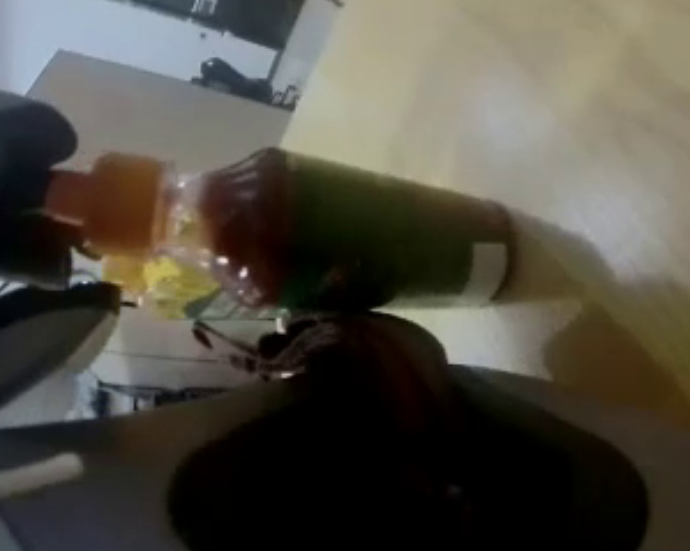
Given the point at 148,10 and the point at 564,201, return the one farther from the camera. point at 148,10
Given the point at 298,1 and the point at 661,151, return the one farther from the camera. point at 298,1
Estimate how far from the lens the point at 501,174 is. In mm, please. No need to be exact. Leave out the unit. 146
